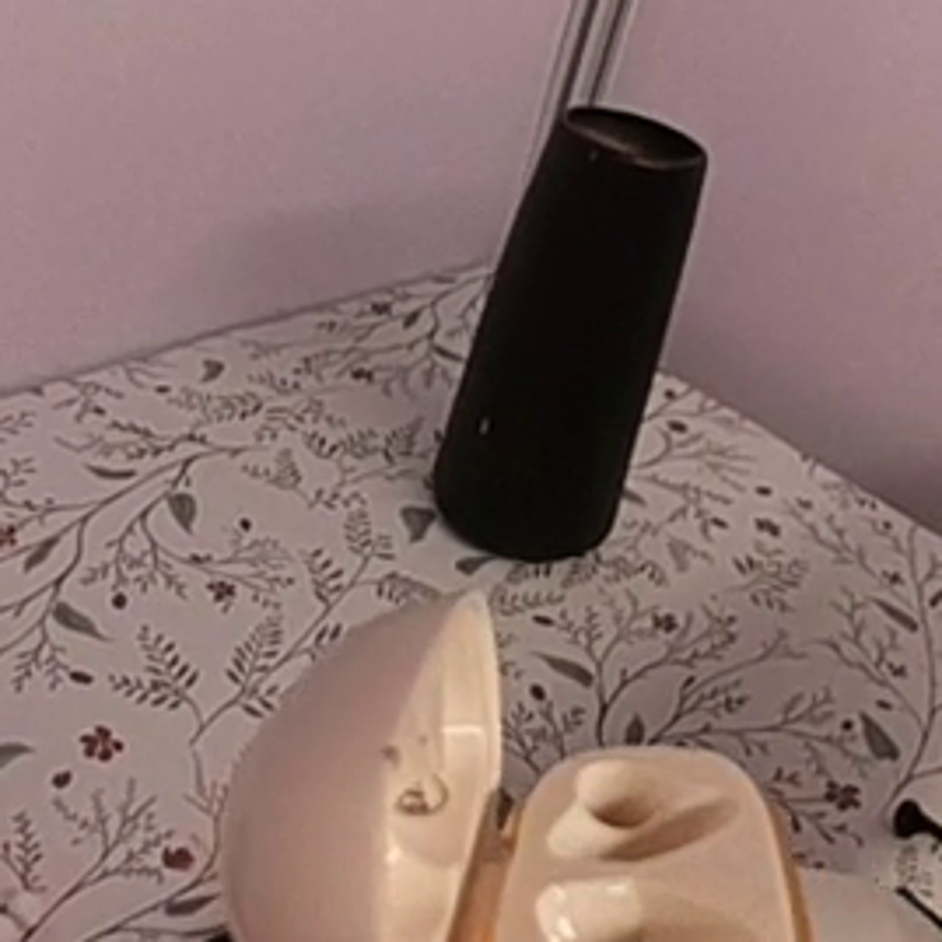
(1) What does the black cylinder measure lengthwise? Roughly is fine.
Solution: Roughly 9 inches
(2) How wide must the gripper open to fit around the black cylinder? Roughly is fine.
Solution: Roughly 3 inches
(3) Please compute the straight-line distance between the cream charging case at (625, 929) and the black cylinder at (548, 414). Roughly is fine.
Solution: Roughly 19 inches
